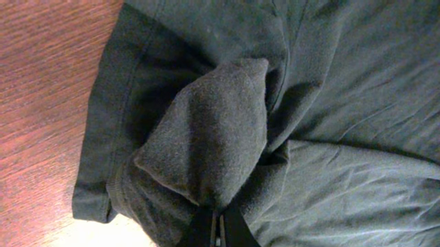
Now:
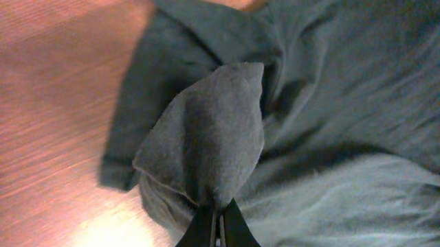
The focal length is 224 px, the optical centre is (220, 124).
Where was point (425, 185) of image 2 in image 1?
[427, 179]
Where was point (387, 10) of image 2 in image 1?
out of view
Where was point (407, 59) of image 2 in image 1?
[425, 43]
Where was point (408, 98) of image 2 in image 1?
[422, 88]
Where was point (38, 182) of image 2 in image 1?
out of view
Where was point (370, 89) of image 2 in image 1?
[383, 79]
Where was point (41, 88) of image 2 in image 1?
out of view
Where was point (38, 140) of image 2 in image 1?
out of view
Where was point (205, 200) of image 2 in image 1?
on the gripper
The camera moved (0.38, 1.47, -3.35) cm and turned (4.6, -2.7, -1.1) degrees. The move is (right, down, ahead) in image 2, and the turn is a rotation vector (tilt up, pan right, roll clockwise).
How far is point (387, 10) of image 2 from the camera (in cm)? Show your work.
In image 1: out of view, so can't triangulate
Estimated depth ≈ 22.8 cm
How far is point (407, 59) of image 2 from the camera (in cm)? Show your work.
In image 1: (425, 43)
Lens distortion: small
Corrected for the turn = (425, 43) rotated by (-4.6, 2.7, 1.1) degrees = (441, 64)
Parallax in x = 441 − 407 = 34 px
Pixels from centre = 441 − 220 = 221 px
Depth = (focal length × move right − pixels from centre × move ahead) ÷ parallax = (224 × 0.38 − 221 × (-3.35)) ÷ 34 = (85.12 − (-740.35)) ÷ 34 = 825.47 ÷ 34 = 24.3 cm
